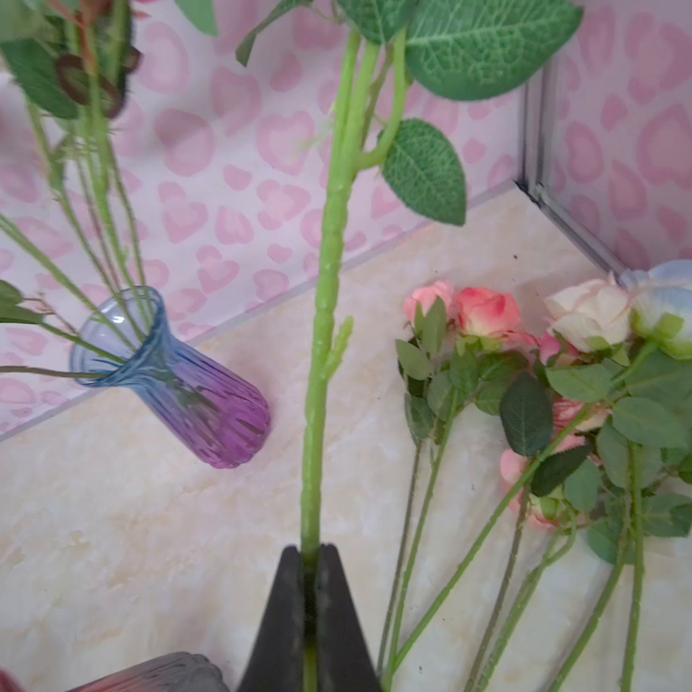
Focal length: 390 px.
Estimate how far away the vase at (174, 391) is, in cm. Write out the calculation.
Real span ≈ 22.3 cm
Endpoints: (95, 315), (246, 461)
Span in pixels = √((246 − 95)² + (461 − 315)²) = 210 px
Depth = focal length × real span ÷ span in pixels = 390 × 22.3 ÷ 210 = 41.4 cm
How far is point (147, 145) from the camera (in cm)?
45.2
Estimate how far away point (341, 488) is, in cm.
42.0
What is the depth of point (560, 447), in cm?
31.7
